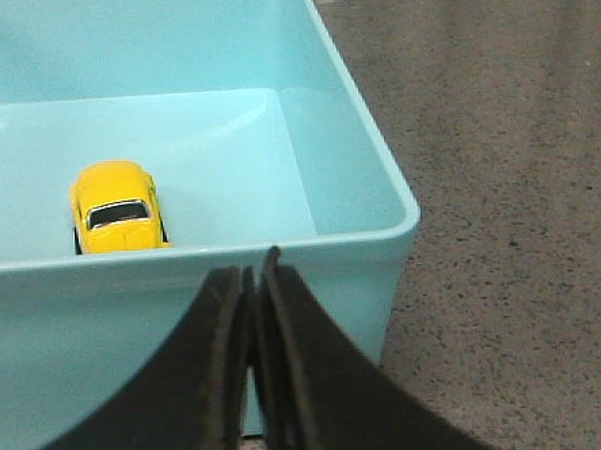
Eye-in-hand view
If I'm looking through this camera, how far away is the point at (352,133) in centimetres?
27.5 centimetres

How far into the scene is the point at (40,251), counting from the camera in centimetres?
34.7 centimetres

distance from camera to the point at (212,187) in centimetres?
39.6 centimetres

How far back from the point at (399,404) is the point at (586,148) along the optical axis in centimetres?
36.2 centimetres

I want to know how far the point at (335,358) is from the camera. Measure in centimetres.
8.8 centimetres

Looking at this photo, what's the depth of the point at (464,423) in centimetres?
27.5 centimetres

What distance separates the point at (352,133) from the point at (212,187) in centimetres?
14.3 centimetres

